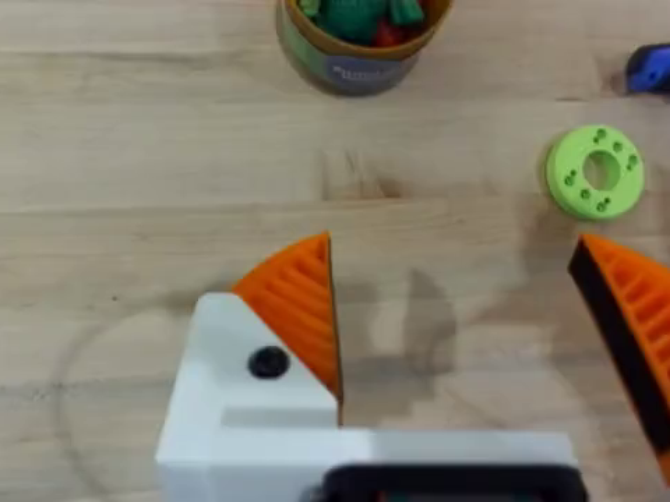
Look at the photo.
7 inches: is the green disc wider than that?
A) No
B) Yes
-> A) No
